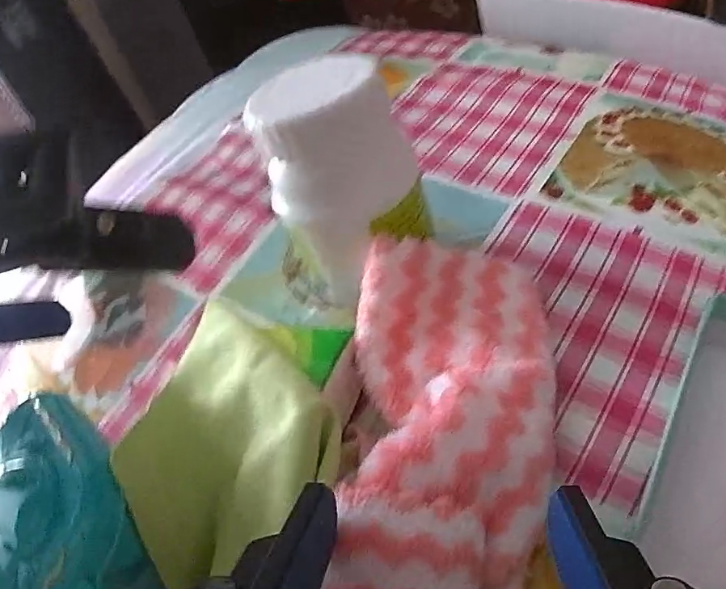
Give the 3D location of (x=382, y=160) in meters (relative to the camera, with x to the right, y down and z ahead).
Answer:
(0.006, -0.047, 0.170)

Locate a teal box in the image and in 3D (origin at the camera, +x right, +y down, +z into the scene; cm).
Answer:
[33, 522], at (-9.1, 5.5, 10.1)

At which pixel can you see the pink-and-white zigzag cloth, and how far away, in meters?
(453, 441), 0.133 meters

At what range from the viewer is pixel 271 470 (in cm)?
14.0

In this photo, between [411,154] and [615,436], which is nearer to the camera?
[615,436]

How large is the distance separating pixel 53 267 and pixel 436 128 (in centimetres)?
24.7

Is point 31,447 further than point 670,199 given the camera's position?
No

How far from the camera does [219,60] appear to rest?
62.0 centimetres

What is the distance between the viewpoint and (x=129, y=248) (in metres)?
0.124

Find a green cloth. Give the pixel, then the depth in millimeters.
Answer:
(235, 441), 160 millimeters

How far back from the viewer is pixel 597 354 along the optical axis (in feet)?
0.569

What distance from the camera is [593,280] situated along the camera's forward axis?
19.6 cm

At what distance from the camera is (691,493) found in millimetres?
125

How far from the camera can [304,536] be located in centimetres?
9.0

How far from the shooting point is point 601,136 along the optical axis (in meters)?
0.251

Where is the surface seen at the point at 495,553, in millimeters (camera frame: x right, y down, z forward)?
(36, 73, 124)

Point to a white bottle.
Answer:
[332, 158]

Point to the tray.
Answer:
[696,360]

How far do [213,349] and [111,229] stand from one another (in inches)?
3.47

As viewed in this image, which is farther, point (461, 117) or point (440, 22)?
point (440, 22)

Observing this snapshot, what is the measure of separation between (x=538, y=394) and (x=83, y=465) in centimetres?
13.8

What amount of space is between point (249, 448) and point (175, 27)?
666 millimetres
